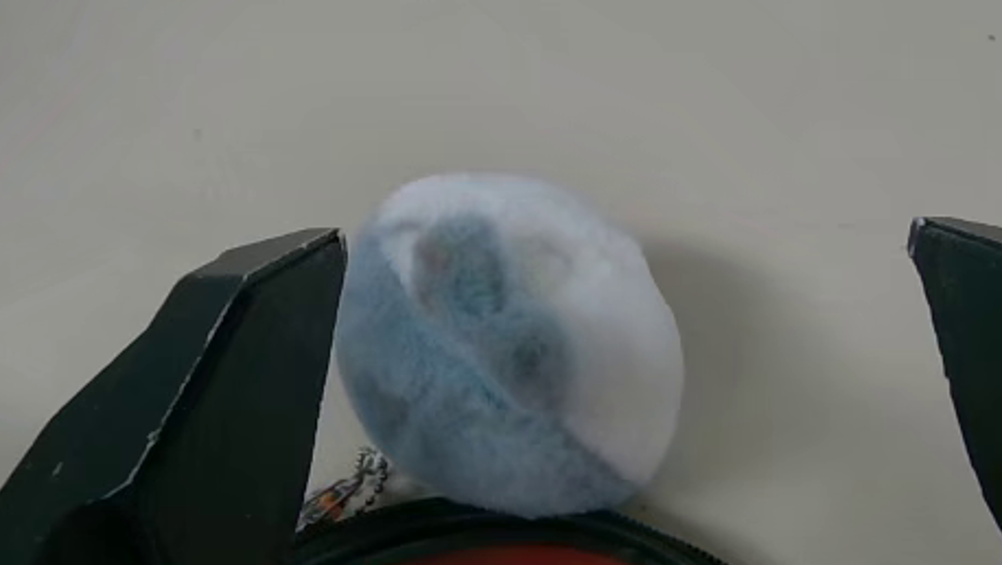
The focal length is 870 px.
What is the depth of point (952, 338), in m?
0.093
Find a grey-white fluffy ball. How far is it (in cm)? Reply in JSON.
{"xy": [508, 340], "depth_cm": 15.3}
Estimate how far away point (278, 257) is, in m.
0.085
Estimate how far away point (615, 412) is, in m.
0.159
